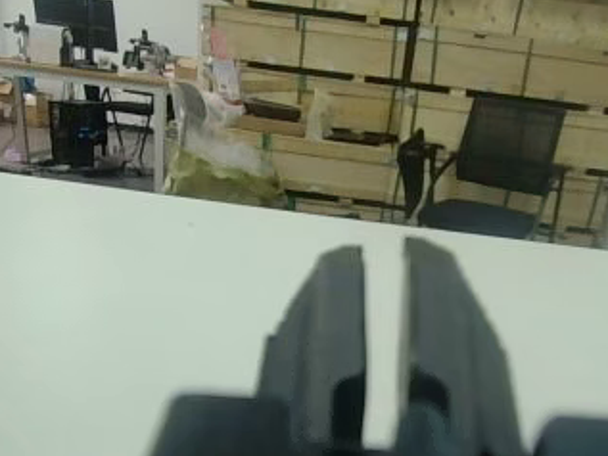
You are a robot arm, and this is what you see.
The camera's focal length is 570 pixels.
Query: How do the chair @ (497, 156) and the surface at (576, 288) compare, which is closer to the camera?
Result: The surface at (576, 288)
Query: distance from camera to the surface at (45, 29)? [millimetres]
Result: 3137 millimetres
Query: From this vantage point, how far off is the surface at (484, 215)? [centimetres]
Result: 233.8 centimetres
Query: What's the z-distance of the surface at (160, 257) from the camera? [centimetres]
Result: 48.0 centimetres
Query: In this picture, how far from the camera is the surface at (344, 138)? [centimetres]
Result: 271.2 centimetres
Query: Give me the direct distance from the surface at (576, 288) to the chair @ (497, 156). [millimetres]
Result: 2031 millimetres
